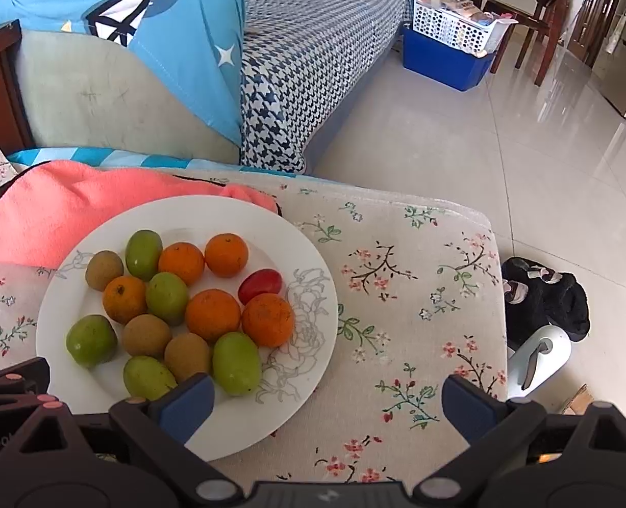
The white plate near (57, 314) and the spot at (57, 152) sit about 27.7cm from each other.
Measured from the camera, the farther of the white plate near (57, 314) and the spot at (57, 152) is the spot at (57, 152).
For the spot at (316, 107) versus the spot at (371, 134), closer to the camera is the spot at (316, 107).
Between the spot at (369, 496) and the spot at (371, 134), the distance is 114.0cm.
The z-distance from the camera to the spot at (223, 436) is 18.1cm.
